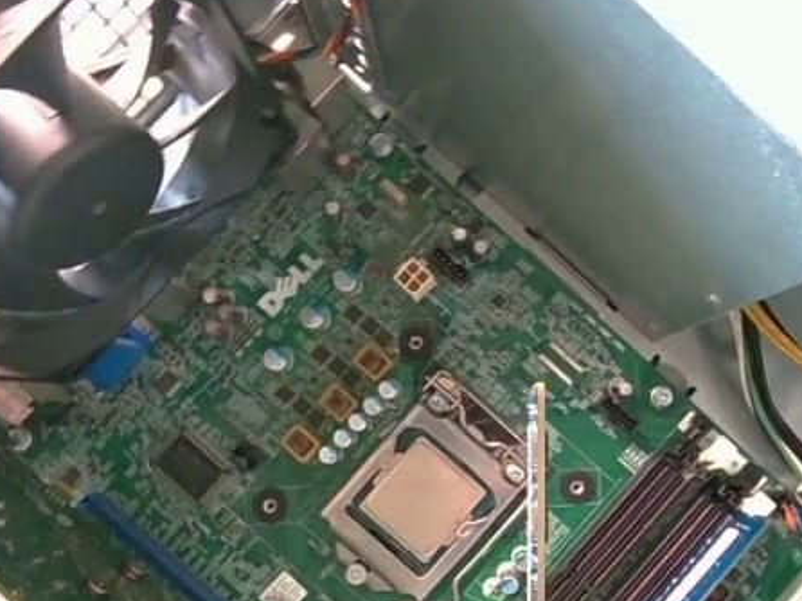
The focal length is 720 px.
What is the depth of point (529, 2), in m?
0.134
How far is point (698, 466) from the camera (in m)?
0.237
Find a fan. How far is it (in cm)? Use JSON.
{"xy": [92, 135], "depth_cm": 13.6}
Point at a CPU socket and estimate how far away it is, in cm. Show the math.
Position in the image: (436, 490)
Edges: (370, 570), (496, 418)
Span in the image = sqrt((496 - 370)^2 + (570 - 418)^2) = 197 px
Real span: about 6.7 cm
Depth = focal length * real span / span in the image = 720 * 6.7 / 197 = 24.5 cm
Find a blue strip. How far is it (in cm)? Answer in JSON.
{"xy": [96, 504], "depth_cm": 23.2}
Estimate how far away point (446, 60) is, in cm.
18.6
